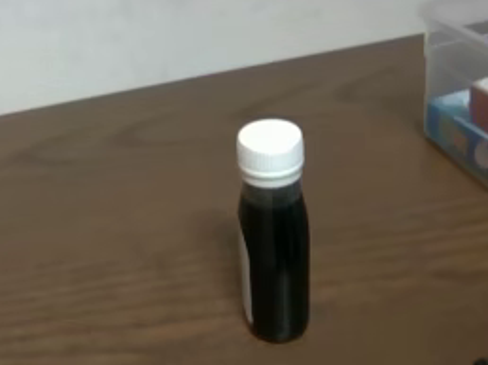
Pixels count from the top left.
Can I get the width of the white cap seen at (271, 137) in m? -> approx. 0.030 meters
